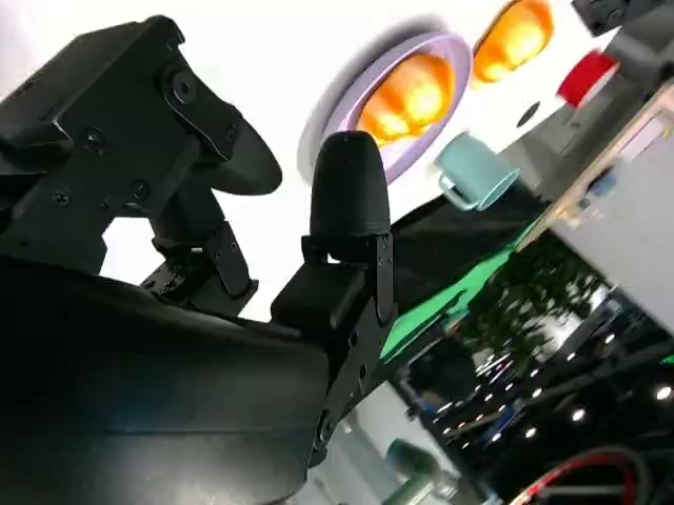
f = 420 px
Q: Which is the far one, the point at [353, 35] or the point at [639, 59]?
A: the point at [639, 59]
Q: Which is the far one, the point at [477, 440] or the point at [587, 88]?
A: the point at [477, 440]
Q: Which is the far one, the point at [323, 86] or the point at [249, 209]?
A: the point at [249, 209]
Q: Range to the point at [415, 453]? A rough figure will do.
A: about 1.35 m
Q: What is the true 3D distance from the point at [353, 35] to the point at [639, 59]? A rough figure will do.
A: about 1.96 m
